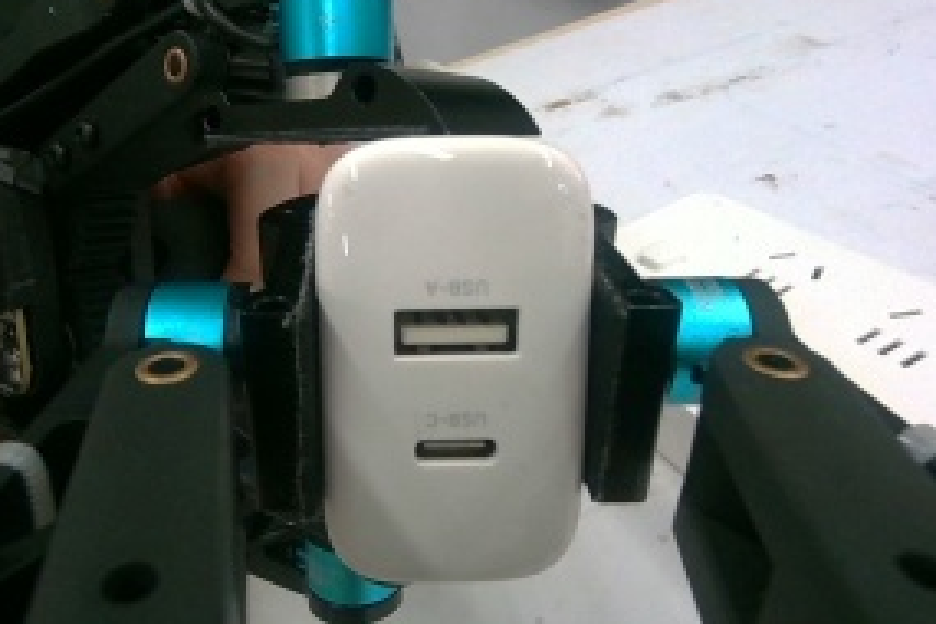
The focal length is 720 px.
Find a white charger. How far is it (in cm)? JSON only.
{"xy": [454, 215], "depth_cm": 8.1}
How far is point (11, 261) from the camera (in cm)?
13.0
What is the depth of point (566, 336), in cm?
8.5
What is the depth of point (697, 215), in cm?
26.7
